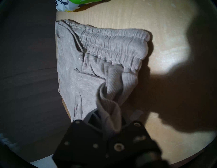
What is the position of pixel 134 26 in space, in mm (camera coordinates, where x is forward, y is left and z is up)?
(92, -33, 69)

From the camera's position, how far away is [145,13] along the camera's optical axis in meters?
0.078

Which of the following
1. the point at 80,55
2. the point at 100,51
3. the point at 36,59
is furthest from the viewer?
the point at 36,59

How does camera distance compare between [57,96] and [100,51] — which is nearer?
[100,51]

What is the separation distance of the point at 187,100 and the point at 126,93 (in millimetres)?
66

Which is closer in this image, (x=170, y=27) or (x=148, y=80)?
(x=170, y=27)

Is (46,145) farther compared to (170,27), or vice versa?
(46,145)

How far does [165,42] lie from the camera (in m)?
0.074

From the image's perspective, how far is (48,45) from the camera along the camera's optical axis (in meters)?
0.766

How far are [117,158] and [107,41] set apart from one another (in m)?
0.128

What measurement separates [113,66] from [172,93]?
0.077 meters

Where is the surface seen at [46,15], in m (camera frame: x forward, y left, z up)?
(0.572, 0.545, 0.614)

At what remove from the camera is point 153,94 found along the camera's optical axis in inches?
3.87

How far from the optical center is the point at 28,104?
95.6 cm

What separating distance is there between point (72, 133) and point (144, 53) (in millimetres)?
99

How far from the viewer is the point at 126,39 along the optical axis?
94 mm

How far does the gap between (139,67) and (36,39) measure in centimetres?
99.0

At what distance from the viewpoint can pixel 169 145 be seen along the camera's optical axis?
0.093 metres

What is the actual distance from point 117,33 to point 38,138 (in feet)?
8.178

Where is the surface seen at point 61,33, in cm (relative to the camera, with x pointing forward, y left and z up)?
(21.6, 13.4, 14.6)

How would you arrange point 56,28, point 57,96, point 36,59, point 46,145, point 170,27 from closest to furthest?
point 170,27 → point 56,28 → point 36,59 → point 57,96 → point 46,145

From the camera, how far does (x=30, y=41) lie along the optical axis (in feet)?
2.025

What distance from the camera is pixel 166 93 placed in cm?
8.7
